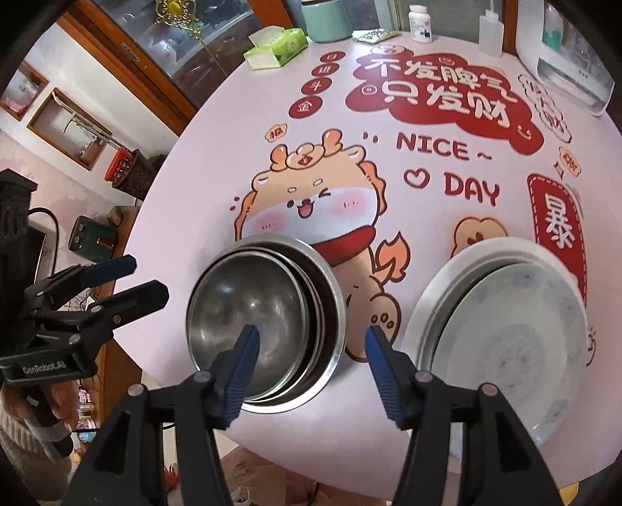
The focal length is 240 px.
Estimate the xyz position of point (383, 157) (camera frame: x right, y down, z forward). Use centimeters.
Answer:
(8.5, -13.1, 25.0)

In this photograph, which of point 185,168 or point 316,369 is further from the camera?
point 185,168

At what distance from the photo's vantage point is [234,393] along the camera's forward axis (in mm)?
77

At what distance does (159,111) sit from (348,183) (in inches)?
48.54

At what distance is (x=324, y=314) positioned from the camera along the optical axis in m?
0.16

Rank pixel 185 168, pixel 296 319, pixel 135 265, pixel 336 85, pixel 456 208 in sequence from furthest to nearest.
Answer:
pixel 185 168 > pixel 336 85 > pixel 456 208 > pixel 135 265 > pixel 296 319

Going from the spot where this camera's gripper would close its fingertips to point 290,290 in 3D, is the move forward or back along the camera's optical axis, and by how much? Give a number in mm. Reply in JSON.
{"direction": "forward", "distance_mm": 30}

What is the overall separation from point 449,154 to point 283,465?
39.8cm

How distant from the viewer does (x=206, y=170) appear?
343 mm

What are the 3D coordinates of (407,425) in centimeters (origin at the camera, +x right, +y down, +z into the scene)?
(3.3, 5.4, 6.4)

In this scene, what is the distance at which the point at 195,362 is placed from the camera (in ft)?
0.55

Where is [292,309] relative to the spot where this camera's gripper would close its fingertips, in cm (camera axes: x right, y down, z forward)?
(-1.4, -0.9, 2.7)

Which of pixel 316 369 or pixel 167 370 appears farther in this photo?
pixel 167 370

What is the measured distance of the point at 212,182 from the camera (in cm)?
32.7

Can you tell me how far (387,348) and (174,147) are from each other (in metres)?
0.56

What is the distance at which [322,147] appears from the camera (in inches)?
11.02

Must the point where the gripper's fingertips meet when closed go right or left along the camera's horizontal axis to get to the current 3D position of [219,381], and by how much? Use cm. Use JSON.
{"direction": "left", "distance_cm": 3.5}

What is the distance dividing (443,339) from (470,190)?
16.5 centimetres

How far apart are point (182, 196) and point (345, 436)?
40.6cm

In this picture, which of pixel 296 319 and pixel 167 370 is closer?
pixel 296 319

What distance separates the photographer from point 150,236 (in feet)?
1.15

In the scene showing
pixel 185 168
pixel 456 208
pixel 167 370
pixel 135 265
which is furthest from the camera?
pixel 185 168

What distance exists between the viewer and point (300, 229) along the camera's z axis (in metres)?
0.26

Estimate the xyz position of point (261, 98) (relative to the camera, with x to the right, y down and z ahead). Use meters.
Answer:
(-0.098, -0.326, 0.367)

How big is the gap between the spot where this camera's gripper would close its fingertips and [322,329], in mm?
31

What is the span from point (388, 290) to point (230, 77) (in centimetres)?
65.3

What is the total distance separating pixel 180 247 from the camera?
1.020ft
